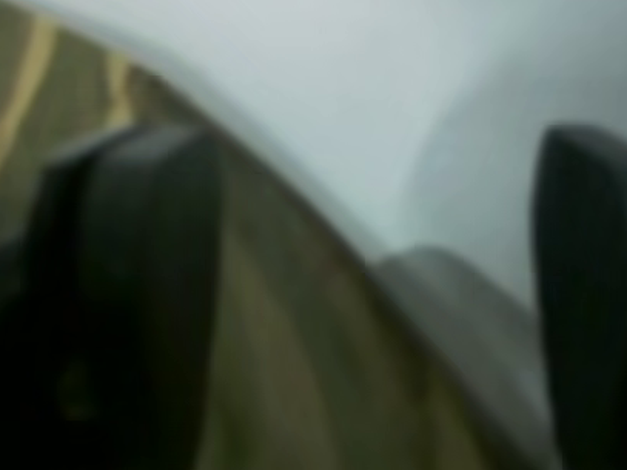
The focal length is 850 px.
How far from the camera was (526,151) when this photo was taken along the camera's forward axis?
0.400ft

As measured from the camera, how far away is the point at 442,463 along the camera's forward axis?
122mm

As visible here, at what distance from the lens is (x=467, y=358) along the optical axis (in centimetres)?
12.3

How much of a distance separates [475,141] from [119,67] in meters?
0.08

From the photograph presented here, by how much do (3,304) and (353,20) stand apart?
8.4cm

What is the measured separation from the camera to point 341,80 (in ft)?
0.47

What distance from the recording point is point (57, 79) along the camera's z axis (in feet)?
0.61

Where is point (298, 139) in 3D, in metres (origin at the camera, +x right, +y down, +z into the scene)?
(-0.002, -0.017, 0.147)

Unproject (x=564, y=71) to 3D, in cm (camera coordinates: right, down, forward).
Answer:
(3.7, -2.4, 12.0)

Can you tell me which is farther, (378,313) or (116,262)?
(378,313)

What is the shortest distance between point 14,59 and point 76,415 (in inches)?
5.00

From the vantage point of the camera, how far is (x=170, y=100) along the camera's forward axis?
165 mm

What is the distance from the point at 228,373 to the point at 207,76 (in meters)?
0.06

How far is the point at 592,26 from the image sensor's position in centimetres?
11.9

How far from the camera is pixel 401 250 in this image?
0.432 ft

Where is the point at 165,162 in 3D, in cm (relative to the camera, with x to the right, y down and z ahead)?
(-1.5, -0.8, 9.0)

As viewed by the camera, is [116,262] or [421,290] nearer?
[116,262]

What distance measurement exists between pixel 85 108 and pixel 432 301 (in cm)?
9.0

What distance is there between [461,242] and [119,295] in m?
0.06

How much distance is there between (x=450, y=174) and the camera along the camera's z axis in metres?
0.13
